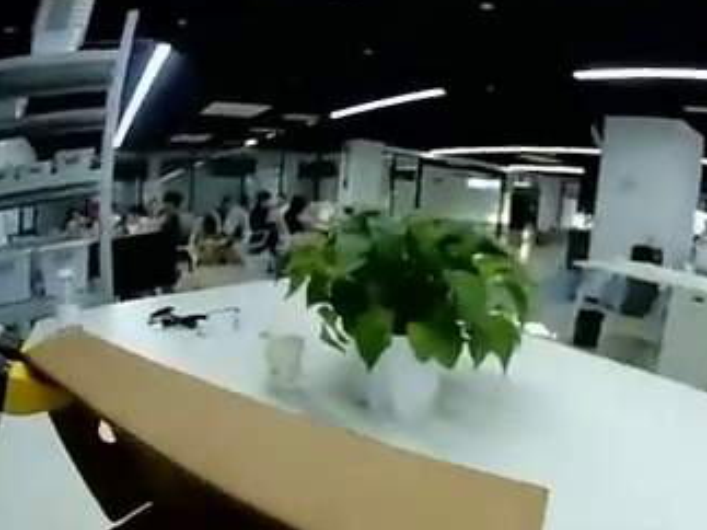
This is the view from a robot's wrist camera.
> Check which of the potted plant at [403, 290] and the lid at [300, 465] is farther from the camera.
potted plant
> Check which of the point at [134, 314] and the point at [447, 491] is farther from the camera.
point at [134, 314]
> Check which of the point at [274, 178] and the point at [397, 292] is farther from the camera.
point at [274, 178]
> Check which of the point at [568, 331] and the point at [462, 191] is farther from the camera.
point at [462, 191]
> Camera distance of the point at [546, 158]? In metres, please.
5.24
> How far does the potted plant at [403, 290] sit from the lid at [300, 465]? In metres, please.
0.47
